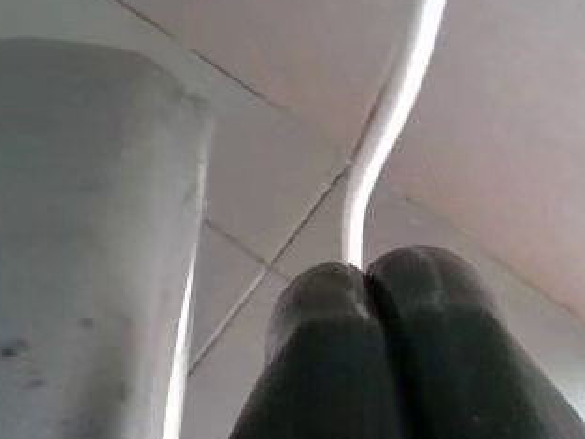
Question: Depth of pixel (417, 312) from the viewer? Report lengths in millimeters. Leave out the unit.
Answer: 73

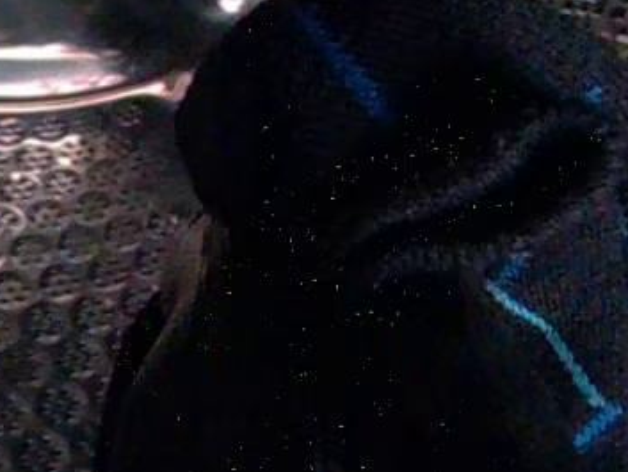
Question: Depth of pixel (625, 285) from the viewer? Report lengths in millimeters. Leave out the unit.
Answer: 83

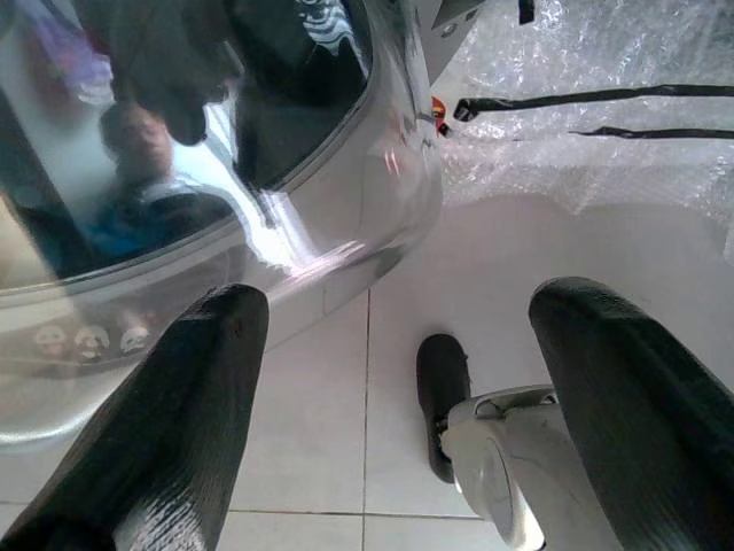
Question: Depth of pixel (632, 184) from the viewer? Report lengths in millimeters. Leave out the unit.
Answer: 517

